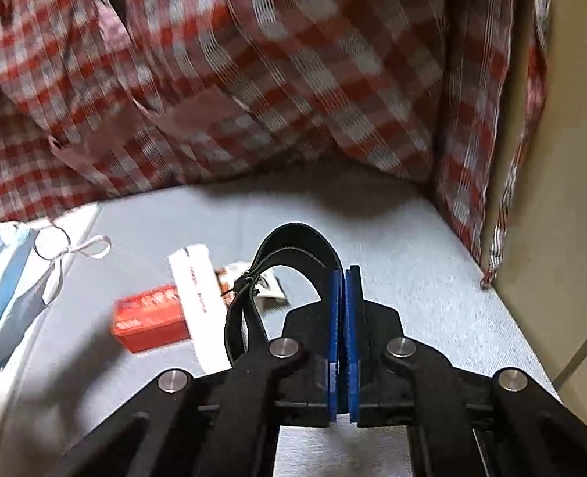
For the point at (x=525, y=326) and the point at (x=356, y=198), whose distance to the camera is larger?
point at (x=356, y=198)

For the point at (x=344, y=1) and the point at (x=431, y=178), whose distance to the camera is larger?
point at (x=431, y=178)

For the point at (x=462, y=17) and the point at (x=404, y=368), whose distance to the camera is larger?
point at (x=462, y=17)

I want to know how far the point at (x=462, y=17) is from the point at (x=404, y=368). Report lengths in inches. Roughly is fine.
8

